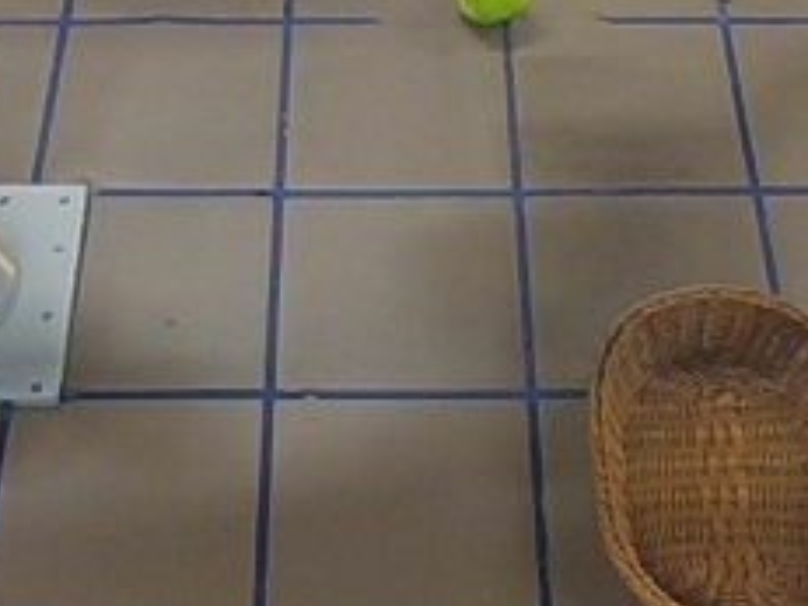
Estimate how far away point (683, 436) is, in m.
1.138
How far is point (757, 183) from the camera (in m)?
1.303
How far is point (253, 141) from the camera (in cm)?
133.8
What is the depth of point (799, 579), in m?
1.071
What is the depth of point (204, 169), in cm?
131.6
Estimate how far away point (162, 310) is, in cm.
122.8
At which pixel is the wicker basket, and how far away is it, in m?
(764, 523), 1.096 m
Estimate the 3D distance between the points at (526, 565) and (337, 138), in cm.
51.8
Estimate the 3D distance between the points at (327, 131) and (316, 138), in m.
0.014
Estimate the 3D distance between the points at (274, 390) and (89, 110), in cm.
40.3
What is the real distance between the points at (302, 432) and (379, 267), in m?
0.200
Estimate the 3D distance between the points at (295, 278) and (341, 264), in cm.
4.7
